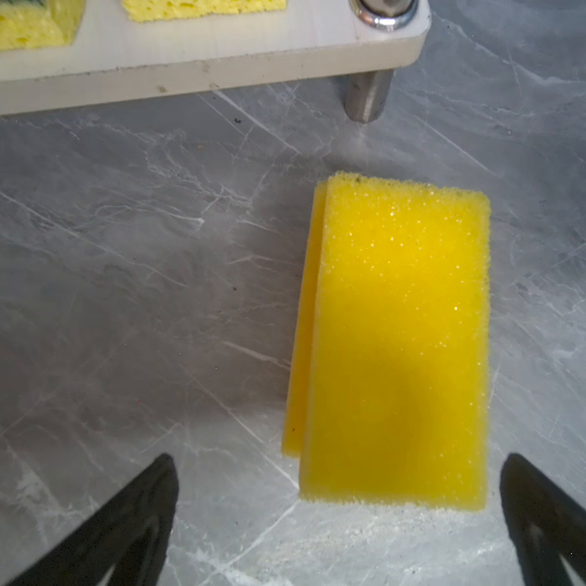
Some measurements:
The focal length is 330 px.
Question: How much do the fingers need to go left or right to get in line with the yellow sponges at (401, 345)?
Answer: Around 24 millimetres right.

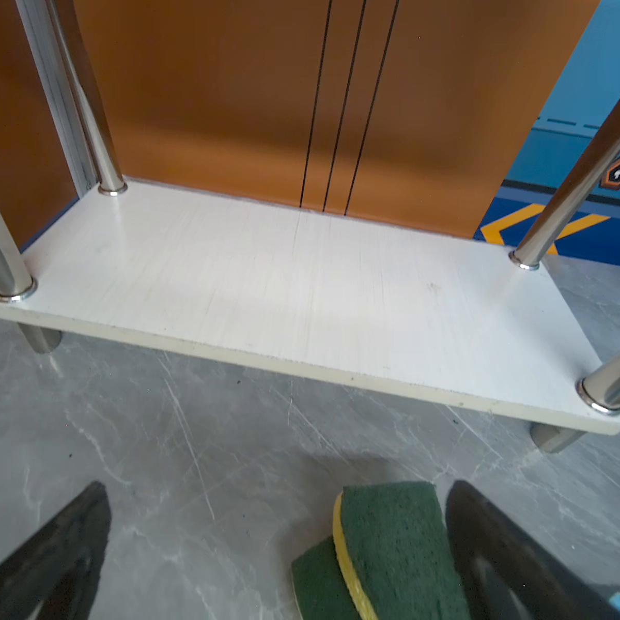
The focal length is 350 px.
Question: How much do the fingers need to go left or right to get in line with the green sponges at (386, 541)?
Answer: Around 64 millimetres right.

